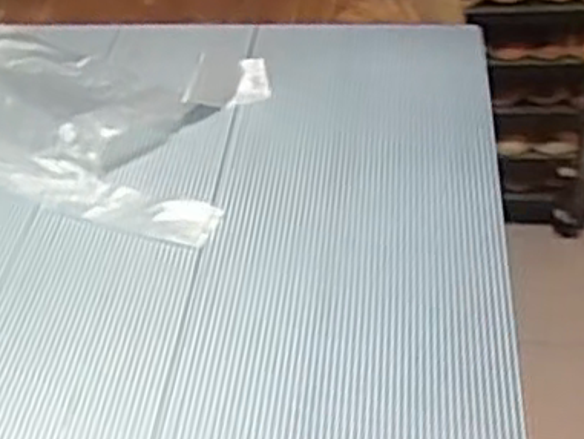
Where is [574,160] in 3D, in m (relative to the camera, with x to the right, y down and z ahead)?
(0.508, -0.107, 1.749)

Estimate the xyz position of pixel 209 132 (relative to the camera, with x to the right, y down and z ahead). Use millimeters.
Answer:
(-80, -83, 898)

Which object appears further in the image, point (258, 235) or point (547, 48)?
point (547, 48)

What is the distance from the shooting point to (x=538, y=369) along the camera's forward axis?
1.621 meters

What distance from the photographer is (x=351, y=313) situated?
30.06 inches

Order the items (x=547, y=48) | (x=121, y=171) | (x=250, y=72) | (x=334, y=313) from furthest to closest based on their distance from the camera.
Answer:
(x=547, y=48)
(x=250, y=72)
(x=121, y=171)
(x=334, y=313)

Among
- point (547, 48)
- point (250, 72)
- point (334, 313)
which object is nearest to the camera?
point (334, 313)

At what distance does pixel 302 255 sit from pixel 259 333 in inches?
3.56

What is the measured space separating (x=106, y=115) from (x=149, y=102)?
0.142 ft

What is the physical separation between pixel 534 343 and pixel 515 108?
41.1 cm

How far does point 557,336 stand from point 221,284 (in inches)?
41.04

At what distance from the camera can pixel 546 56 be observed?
1621mm

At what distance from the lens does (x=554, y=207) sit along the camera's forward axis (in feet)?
5.936

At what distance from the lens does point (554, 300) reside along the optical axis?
5.571 ft

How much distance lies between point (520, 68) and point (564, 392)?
1.802 feet

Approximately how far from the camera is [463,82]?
95.3 cm

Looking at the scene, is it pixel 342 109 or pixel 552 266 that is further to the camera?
pixel 552 266

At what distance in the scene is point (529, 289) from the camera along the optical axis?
1.717m

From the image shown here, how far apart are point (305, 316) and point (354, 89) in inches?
11.27

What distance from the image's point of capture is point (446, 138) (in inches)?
35.58

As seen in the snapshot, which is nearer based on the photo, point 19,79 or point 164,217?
point 164,217

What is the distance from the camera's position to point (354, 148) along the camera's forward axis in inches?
34.32

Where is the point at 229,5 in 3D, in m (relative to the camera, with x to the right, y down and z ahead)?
(-0.079, -0.268, 1.176)
